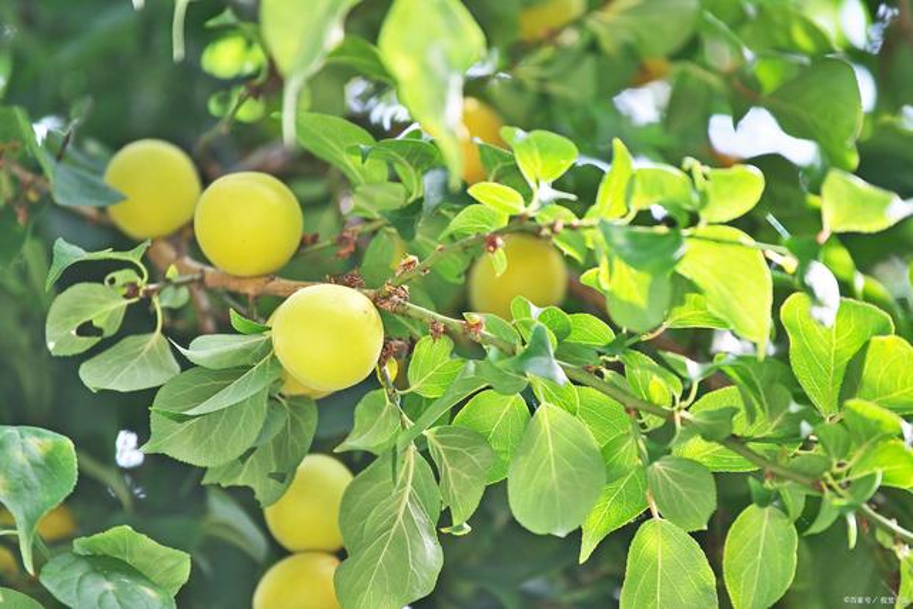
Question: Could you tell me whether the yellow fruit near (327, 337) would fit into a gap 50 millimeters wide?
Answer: yes

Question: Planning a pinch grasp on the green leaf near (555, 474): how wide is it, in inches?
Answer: 1.0

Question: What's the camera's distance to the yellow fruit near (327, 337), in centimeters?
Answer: 51.4

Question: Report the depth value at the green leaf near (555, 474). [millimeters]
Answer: 494

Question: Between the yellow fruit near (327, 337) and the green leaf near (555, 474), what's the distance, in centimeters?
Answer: 7.5

